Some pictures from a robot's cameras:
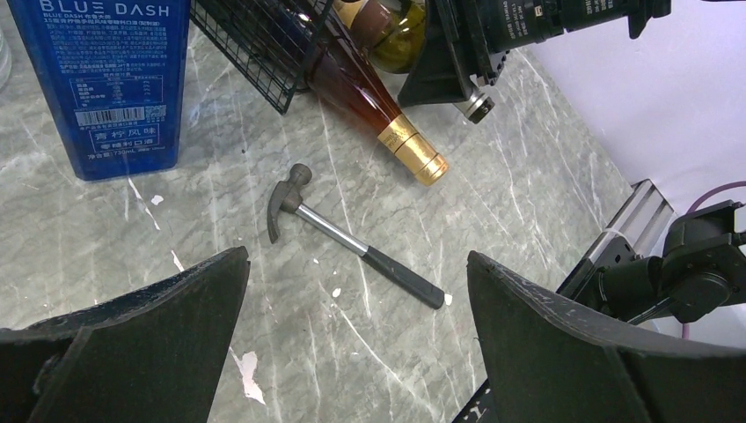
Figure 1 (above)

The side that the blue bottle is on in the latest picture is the left.
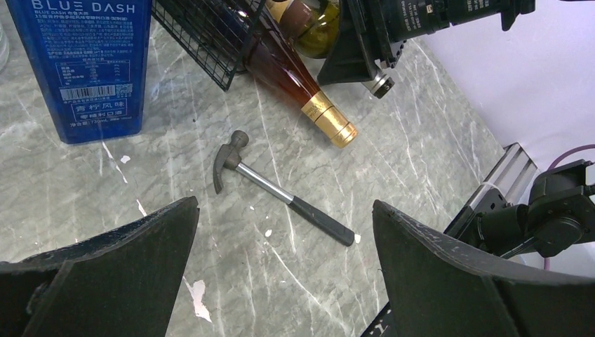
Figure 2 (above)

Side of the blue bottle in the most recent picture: left.
